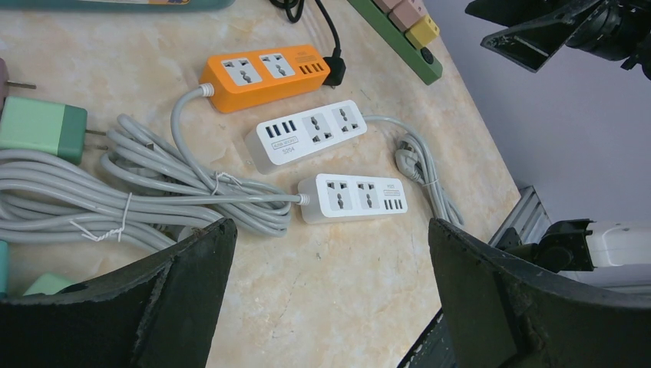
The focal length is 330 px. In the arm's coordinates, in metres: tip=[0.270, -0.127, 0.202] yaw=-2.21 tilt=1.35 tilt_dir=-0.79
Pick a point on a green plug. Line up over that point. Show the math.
Green plug: pixel (41, 124)
Spot straight below the gripper: (211, 281)
Error right in the picture ~ -0.143 m
Error up in the picture ~ 0.089 m
Picture right, in the arm's axes = (cos(yaw), sin(yaw)) = (cos(-2.21), sin(-2.21)) = (-0.597, -0.803)
Picture up, in the arm's axes = (-sin(yaw), cos(yaw)) = (0.803, -0.597)
Move = error right * picture right + error up * picture up = -0.143 * (-0.597, -0.803) + 0.089 * (0.803, -0.597) = (0.157, 0.062) m
Target = tip + move = (0.270, -0.127) + (0.157, 0.062) = (0.427, -0.065) m
Length of the move = sqrt(0.157**2 + 0.062**2) = 0.169 m
Lined up before the move (within 0.02 m)? 0.169 >= 0.02, so no
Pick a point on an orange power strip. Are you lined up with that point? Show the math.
Orange power strip: pixel (254, 78)
Spot straight below the gripper: (211, 281)
Error right in the picture ~ 0.001 m
Error up in the picture ~ 0.200 m
Picture right, in the arm's axes = (cos(yaw), sin(yaw)) = (cos(-2.21), sin(-2.21)) = (-0.597, -0.803)
Picture up, in the arm's axes = (-sin(yaw), cos(yaw)) = (0.803, -0.597)
Move = error right * picture right + error up * picture up = 0.001 * (-0.597, -0.803) + 0.200 * (0.803, -0.597) = (0.160, -0.120) m
Target = tip + move = (0.270, -0.127) + (0.160, -0.120) = (0.430, -0.247) m
Length of the move = sqrt(0.160**2 + (-0.120)**2) = 0.200 m
Lined up (within 0.02 m)? 0.200 >= 0.02, so no
